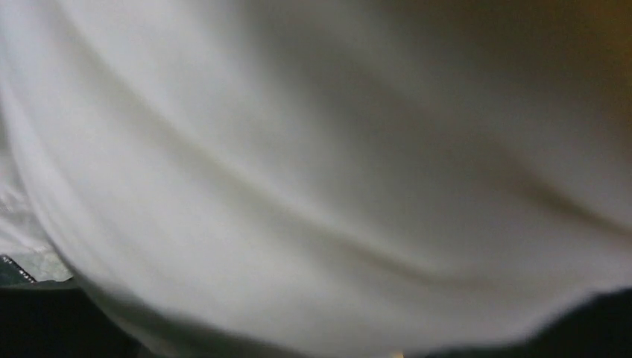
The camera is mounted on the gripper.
Of the spot at (x=20, y=245) and the spot at (x=19, y=300), nearest the camera position is the spot at (x=19, y=300).
As the crow flies, the spot at (x=19, y=300) to the spot at (x=100, y=341) is two centimetres.
Measured in 3D, the distance from the spot at (x=36, y=314) to the spot at (x=20, y=245) is thirty-nine centimetres.
The spot at (x=62, y=295) and the spot at (x=604, y=344) are eight centimetres apart.
The camera is separated from the spot at (x=100, y=341) by six centimetres.
The estimated depth of the spot at (x=604, y=344) from the camera is four centimetres.
Relative to the camera, the spot at (x=36, y=314) sits at a depth of five centimetres.
